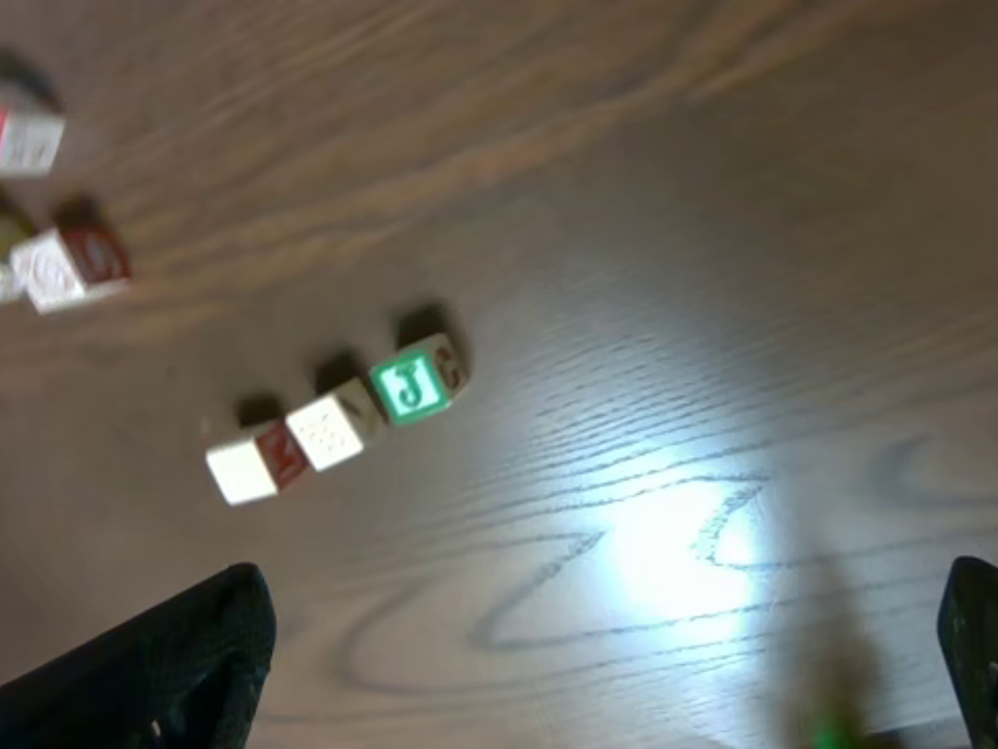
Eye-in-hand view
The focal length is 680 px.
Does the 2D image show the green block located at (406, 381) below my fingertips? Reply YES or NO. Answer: NO
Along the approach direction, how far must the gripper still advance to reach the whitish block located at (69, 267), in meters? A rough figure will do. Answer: Approximately 0.23 m
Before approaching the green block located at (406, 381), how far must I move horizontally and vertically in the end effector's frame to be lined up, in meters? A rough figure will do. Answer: Left: 0.09 m, down: 0.06 m
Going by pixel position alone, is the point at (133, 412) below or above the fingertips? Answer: Above
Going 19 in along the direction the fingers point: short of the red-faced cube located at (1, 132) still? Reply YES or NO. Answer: NO
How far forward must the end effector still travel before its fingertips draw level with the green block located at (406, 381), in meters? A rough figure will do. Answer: Approximately 0.21 m
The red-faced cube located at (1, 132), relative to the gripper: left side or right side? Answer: Left
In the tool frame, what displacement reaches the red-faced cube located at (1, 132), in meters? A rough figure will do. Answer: Left: 0.27 m, up: 0.04 m, forward: 0.25 m
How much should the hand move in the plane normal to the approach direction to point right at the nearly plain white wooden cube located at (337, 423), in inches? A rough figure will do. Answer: Left: 5 in, down: 3 in
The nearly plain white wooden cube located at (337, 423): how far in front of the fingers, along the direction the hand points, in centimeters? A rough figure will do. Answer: Approximately 21 cm
